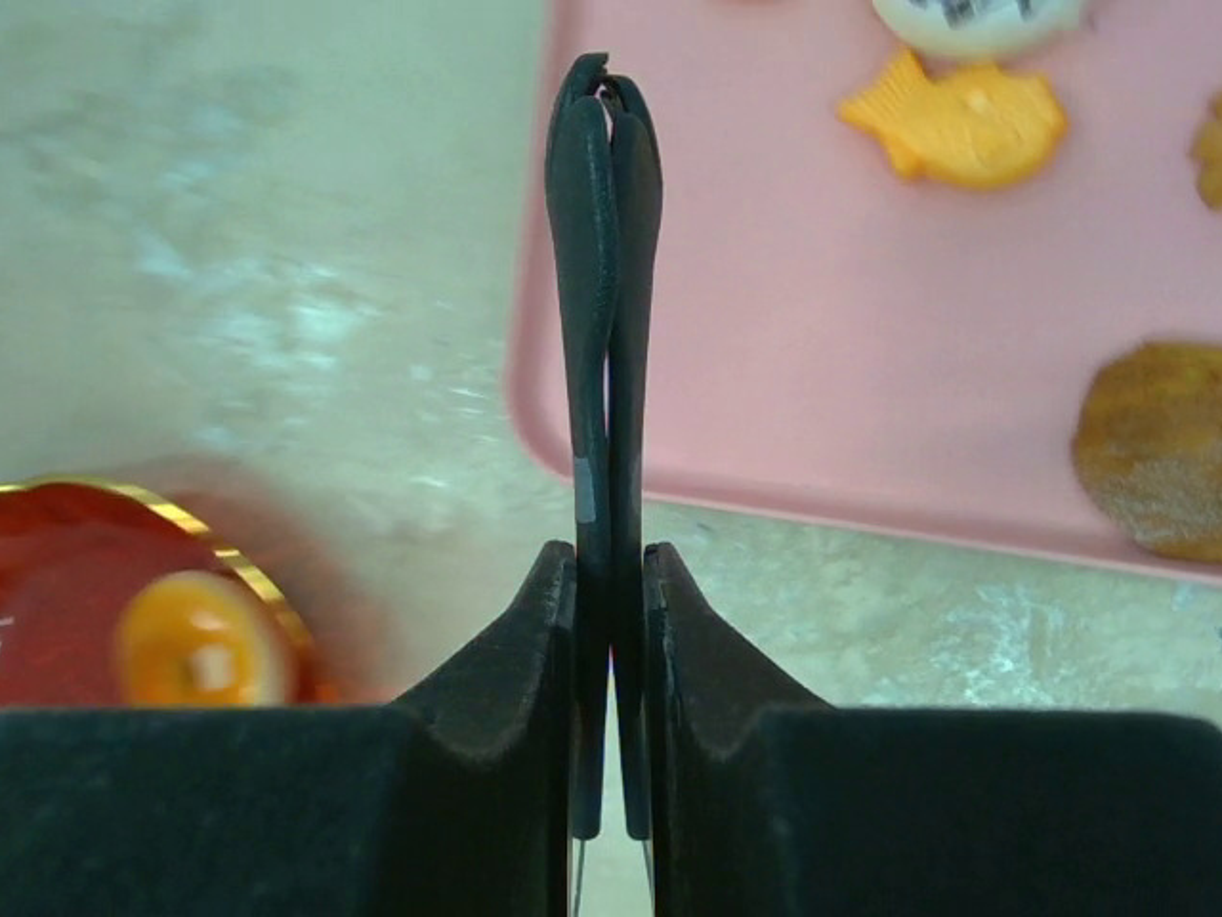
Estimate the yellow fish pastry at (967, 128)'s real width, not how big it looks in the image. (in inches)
1.3 in
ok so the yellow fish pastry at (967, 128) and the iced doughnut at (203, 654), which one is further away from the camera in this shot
the iced doughnut
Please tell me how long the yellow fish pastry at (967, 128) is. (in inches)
2.5 in
